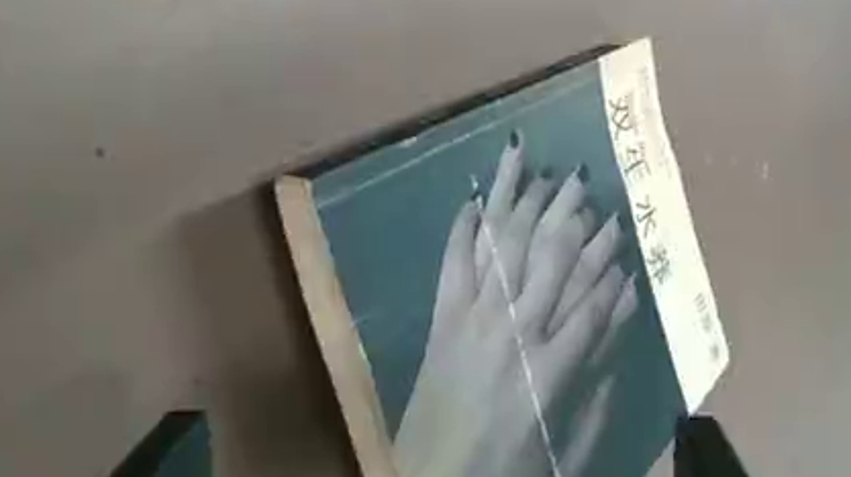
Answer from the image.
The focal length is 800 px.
gripper lateral delta to the book seen at (507,323) (mm; positive means left): -12
remaining stroke from the gripper tips to the book seen at (507,323) (mm): 100
